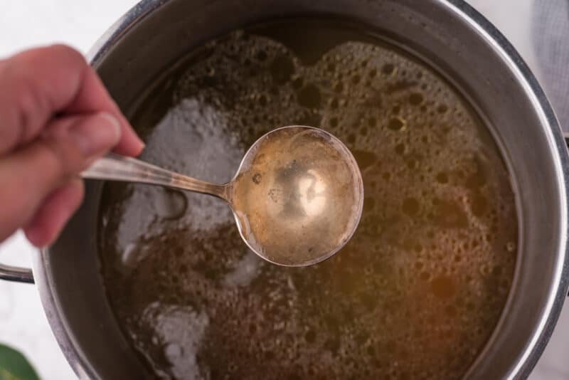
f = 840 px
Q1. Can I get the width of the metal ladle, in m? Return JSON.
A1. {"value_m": 0.070}

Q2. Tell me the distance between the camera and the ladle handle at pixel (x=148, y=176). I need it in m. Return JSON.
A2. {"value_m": 0.371}

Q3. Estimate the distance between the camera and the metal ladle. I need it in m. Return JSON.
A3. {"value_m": 0.443}

